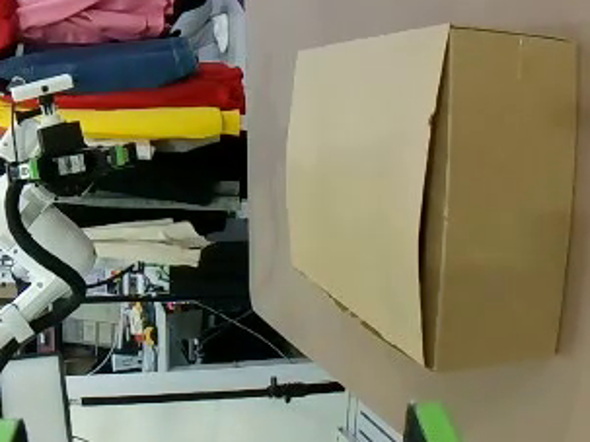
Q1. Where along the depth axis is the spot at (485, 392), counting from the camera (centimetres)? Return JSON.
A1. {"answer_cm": 47.0}

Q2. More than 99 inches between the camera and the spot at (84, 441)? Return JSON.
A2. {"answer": false}

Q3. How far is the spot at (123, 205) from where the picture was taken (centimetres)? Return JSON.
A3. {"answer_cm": 198.3}

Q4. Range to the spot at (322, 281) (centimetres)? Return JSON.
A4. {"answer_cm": 52.3}

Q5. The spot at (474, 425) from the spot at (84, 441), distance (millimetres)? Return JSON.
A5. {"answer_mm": 849}

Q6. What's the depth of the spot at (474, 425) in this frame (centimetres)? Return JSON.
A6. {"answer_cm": 48.3}

